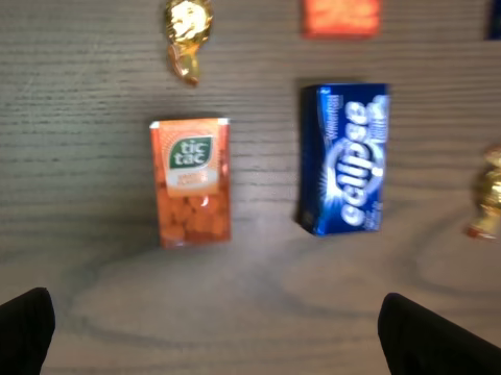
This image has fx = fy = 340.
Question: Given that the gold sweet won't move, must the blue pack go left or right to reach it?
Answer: Left.

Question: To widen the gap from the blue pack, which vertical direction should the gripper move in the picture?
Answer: Down.

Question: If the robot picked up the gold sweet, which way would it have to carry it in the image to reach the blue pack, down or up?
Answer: Down.

